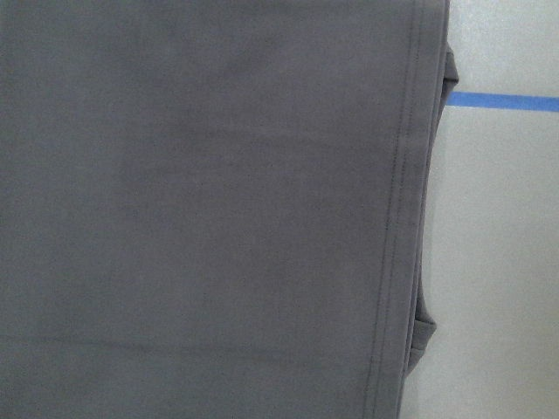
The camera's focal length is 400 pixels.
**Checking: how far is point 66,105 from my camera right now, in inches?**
Approximately 12.1 in

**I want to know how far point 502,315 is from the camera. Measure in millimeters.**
Approximately 267 mm

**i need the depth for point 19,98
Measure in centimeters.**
Approximately 31.2 cm

